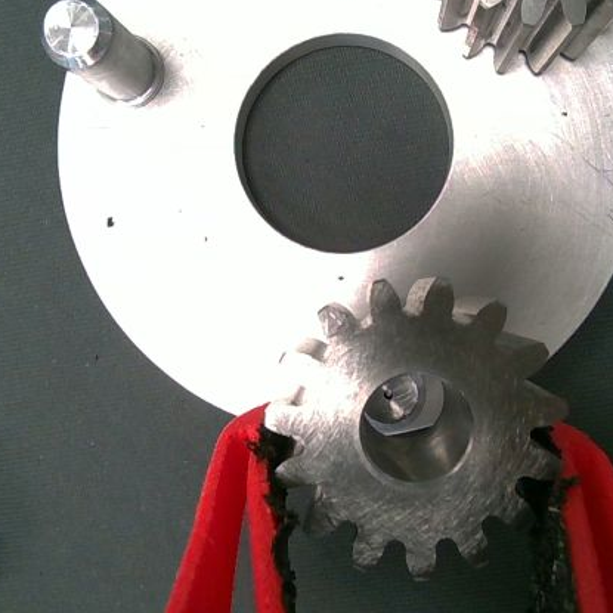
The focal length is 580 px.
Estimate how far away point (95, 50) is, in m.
0.11
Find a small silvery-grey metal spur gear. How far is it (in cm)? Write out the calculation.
Location: (435, 449)
Endpoints: (338, 525), (503, 305)
Apparent size = √((503 − 338)² + (525 − 305)²) = 275 px
Actual size ≈ 3.8 cm
Depth = focal length × actual size / apparent size = 580 × 3.8 / 275 = 8.0 cm
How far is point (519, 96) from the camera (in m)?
0.13
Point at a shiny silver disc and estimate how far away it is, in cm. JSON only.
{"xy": [211, 291], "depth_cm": 13.6}
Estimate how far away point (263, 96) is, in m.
0.14
